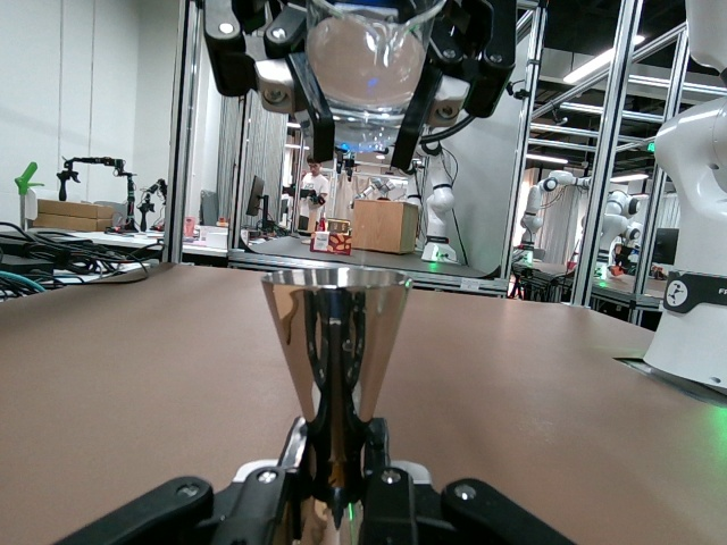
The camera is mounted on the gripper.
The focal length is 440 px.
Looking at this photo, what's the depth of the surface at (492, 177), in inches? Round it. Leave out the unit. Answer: 87
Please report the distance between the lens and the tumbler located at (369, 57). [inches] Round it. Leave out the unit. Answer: 8
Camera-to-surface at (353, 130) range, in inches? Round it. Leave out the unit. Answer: 9
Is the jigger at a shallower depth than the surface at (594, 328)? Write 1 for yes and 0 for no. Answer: 1
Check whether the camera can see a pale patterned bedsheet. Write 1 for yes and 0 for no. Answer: 0
